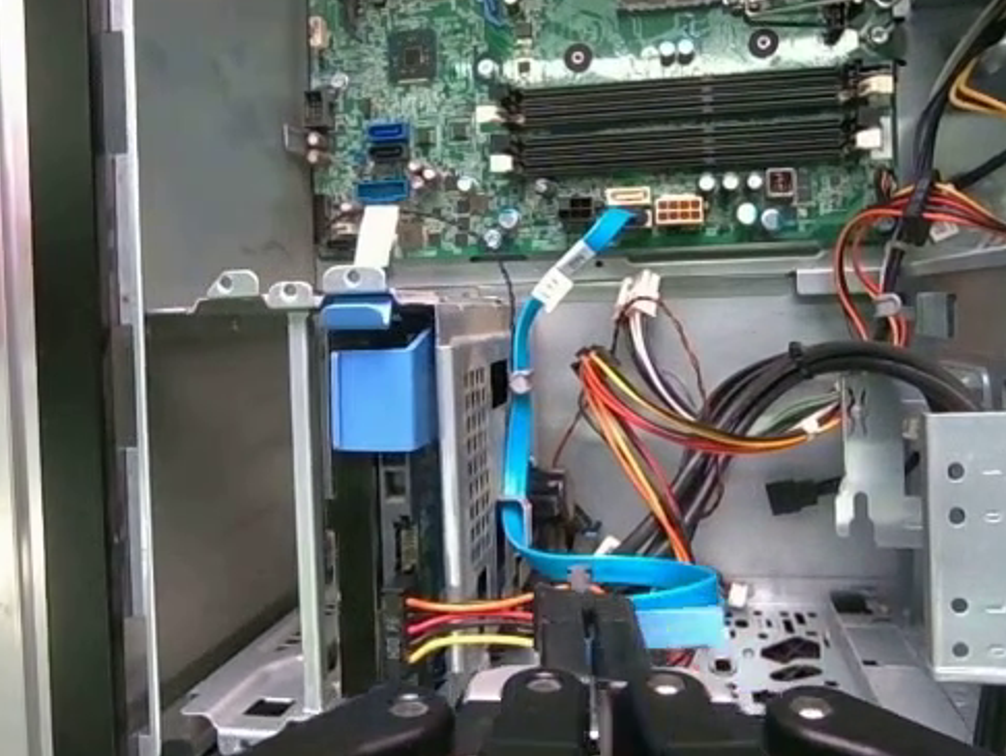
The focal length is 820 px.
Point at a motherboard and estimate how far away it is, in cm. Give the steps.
Position in the image: (582, 9)
Opposite edges: (309, 31), (893, 31)
Apparent size = 893 - 309 = 584 px
Real size ≈ 24.1 cm
Distance from the camera = focal length × real size / apparent size = 820 × 24.1 / 584 = 33.8 cm
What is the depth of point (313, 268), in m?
0.369
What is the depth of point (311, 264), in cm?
36.7
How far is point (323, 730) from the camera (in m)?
0.098
